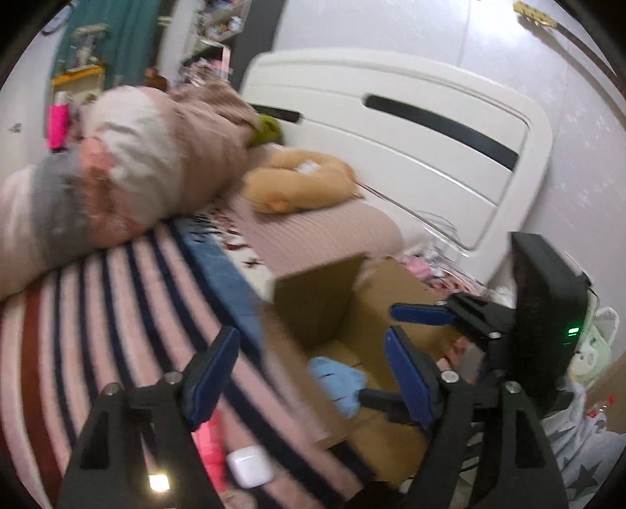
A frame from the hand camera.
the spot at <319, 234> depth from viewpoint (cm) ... 47.3
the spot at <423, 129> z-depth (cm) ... 57.5
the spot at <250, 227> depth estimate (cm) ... 56.4
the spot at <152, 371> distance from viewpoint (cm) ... 26.8
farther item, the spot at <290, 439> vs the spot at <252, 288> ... spot at <252, 288>
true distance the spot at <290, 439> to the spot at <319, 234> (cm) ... 36.4
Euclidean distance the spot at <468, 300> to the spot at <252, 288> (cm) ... 36.9
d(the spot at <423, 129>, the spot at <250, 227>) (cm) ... 57.2
